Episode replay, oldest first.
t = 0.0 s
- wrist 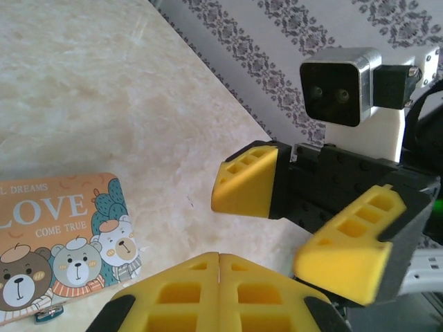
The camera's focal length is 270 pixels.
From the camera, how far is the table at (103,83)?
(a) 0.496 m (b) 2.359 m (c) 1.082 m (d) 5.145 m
a
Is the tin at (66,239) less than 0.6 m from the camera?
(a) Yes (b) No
a
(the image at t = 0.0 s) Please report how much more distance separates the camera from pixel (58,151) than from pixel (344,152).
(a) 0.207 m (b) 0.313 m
a
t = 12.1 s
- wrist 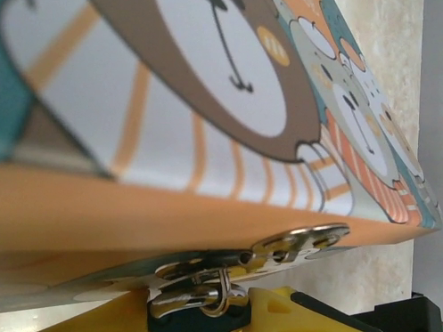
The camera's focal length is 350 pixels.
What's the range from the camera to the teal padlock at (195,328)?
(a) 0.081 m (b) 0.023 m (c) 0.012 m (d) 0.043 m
a
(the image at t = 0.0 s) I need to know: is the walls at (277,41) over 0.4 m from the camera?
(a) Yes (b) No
a
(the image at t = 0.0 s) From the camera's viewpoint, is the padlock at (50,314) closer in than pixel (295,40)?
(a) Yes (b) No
a
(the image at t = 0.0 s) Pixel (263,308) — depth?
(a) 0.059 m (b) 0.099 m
a
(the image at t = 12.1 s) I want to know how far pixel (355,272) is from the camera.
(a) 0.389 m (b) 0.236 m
a
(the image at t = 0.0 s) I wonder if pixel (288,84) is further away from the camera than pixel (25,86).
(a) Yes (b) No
a
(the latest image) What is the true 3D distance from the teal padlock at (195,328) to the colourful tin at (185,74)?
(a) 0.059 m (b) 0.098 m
a
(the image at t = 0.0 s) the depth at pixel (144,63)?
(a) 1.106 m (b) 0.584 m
b
